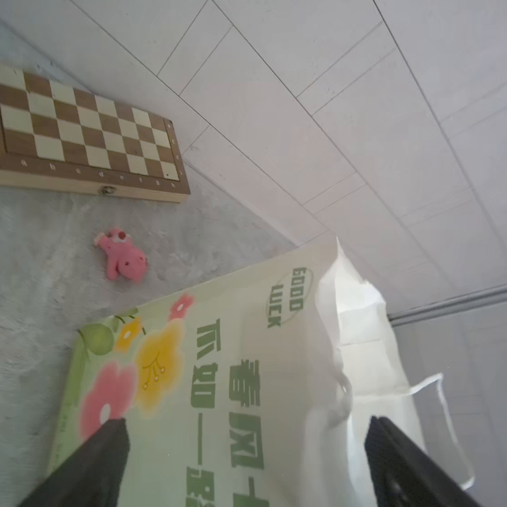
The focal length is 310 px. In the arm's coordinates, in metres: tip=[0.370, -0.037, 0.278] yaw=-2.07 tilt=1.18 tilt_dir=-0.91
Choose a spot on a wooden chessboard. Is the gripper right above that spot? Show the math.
Wooden chessboard: at (59, 138)
Where the gripper would land: (18, 454)
Offset right in the picture ≈ -0.062 m (measured parallel to the ground, though from here the point appears right of the landing spot)
Offset up in the picture ≈ 0.279 m
Picture right, in the arm's axes = (cos(yaw), sin(yaw)) = (cos(-2.07), sin(-2.07)) = (-0.479, -0.878)
Picture up, in the arm's axes = (-sin(yaw), cos(yaw)) = (0.878, -0.479)
Move = offset right · picture right + offset up · picture up = -0.062 · (-0.479, -0.878) + 0.279 · (0.878, -0.479) = (0.275, -0.079) m
Target = tip + move = (0.370, -0.037) + (0.275, -0.079) = (0.645, -0.116) m
Length of the move = √(0.275² + (-0.079)²) = 0.286 m
Lined up (within 0.02 m)? 0.286 ≥ 0.02, so no
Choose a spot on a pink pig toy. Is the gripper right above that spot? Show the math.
Pink pig toy: at (126, 260)
Where the gripper would land: (18, 454)
Offset right in the picture ≈ 0.040 m
Offset up in the picture ≈ 0.178 m
Picture right, in the arm's axes = (cos(yaw), sin(yaw)) = (cos(-2.07), sin(-2.07)) = (-0.479, -0.878)
Picture up, in the arm's axes = (-sin(yaw), cos(yaw)) = (0.878, -0.479)
Move = offset right · picture right + offset up · picture up = 0.040 · (-0.479, -0.878) + 0.178 · (0.878, -0.479) = (0.137, -0.120) m
Target = tip + move = (0.370, -0.037) + (0.137, -0.120) = (0.507, -0.157) m
Length of the move = √(0.137² + (-0.120)²) = 0.182 m
Lined up (within 0.02 m)? 0.182 ≥ 0.02, so no
